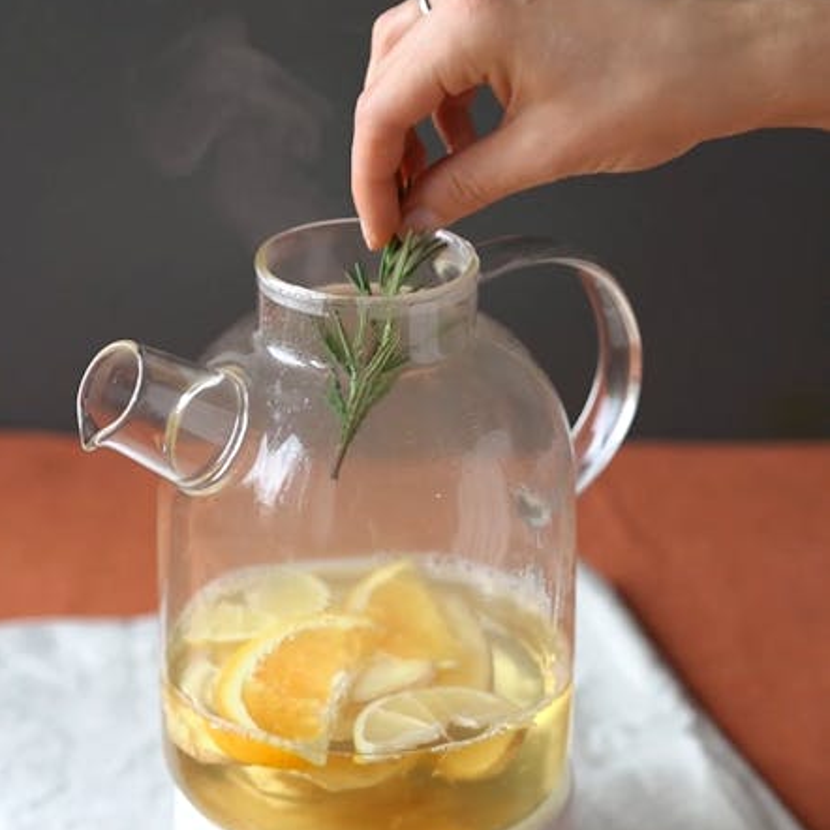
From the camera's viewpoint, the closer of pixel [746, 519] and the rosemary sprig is the rosemary sprig.
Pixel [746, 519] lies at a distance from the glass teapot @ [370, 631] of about forty-four centimetres.
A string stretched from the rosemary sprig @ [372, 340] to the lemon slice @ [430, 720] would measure twelve centimetres.
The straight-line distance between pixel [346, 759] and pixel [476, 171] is eighteen centimetres.
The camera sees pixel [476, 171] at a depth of ninety-three centimetres.
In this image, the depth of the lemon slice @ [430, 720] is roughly ninety-three centimetres.
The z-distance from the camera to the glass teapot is ninety-five centimetres.
